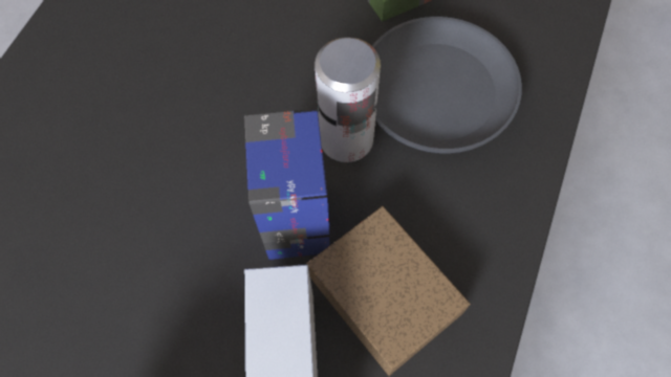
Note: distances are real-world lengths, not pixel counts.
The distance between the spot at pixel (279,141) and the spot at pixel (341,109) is 7.6 cm.
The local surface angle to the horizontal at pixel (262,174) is 0 degrees.
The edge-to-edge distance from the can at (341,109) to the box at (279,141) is 2.5 cm.
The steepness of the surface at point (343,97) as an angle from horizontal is 90 degrees.
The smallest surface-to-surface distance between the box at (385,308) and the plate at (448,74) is 7.7 cm.
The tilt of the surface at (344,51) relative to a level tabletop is 0 degrees.
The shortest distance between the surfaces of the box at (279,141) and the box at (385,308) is 0.5 cm.
